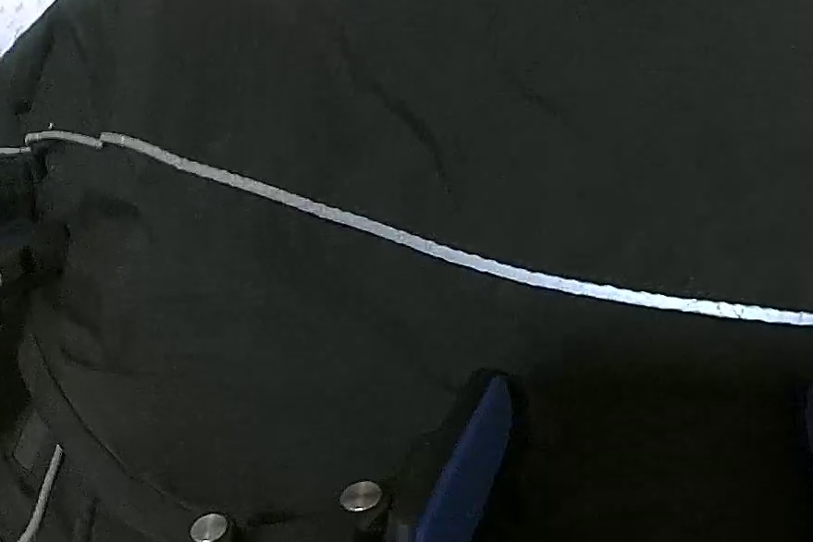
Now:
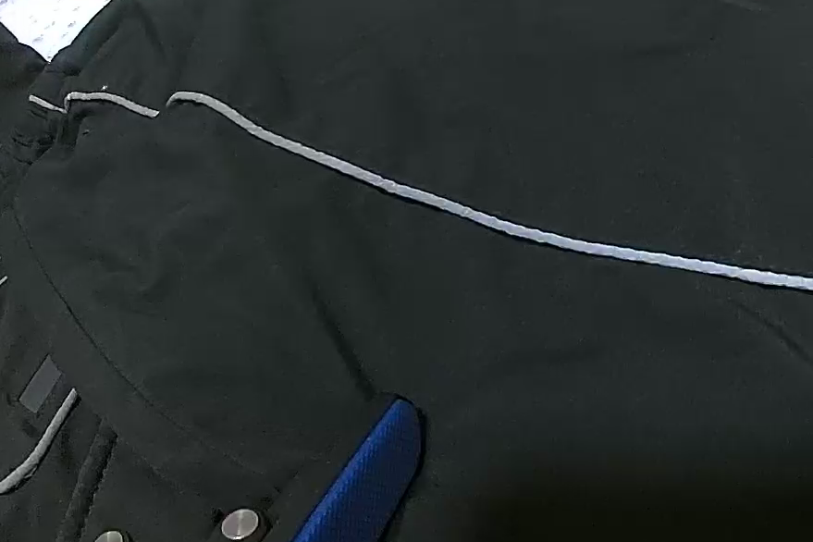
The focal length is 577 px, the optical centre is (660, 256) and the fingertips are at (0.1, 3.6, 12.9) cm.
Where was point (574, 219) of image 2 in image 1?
[517, 245]
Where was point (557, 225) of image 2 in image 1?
[499, 252]
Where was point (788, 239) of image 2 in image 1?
[750, 264]
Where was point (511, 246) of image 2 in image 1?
[452, 275]
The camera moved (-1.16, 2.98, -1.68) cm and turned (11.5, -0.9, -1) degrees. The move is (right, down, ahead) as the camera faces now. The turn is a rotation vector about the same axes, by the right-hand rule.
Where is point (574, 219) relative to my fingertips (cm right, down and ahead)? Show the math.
Same point in image 1: (517, 245)
Lens distortion: small
Corrected for the turn = (517, 245) rotated by (-11.5, 0.9, 1) degrees = (524, 359)
Disparity in y = 359 − 219 = 140 px
Pixels from centre = 359 − 256 = 103 px
Depth = (focal length × move down − pixels from centre × move ahead) ÷ disparity = (577 × 2.98 − 103 × (-1.68)) ÷ 140 = (1719.46 − (-173.04)) ÷ 140 = 1892.5 ÷ 140 = 13.5 cm
Right of the camera = (x − centre x) × depth ÷ focal length = (574 − 660) × 13.5 ÷ 577 = -2.0 cm
Down from the camera = (y − centre y) × depth ÷ focal length = (219 − 256) × 13.5 ÷ 577 = -0.9 cm
Offset = (right, down, depth) − fingertips = (-2.0, -0.9, 13.5) − (0.1, 3.6, 12.9) = (-2.1, -4.5, 0.6) cm
Between the fingers? no
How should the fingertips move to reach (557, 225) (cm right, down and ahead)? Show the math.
Same point in image 1: (499, 252)
Lens distortion: small
Corrected for the turn = (499, 252) rotated by (-11.5, 0.9, 1) degrees = (505, 366)
Disparity in y = 366 − 225 = 141 px
Pixels from centre = 366 − 256 = 110 px
Depth = (focal length × move down − pixels from centre × move ahead) ÷ disparity = (577 × 2.98 − 110 × (-1.68)) ÷ 141 = (1719.46 − (-184.8)) ÷ 141 = 1904.26 ÷ 141 = 13.5 cm
Right of the camera = (x − centre x) × depth ÷ focal length = (557 − 660) × 13.5 ÷ 577 = -2.4 cm
Down from the camera = (y − centre y) × depth ÷ focal length = (225 − 256) × 13.5 ÷ 577 = -0.7 cm
Offset = (right, down, depth) − fingertips = (-2.4, -0.7, 13.5) − (0.1, 3.6, 12.9) = (-2.5, -4.3, 0.6) cm
Between the fingers? no
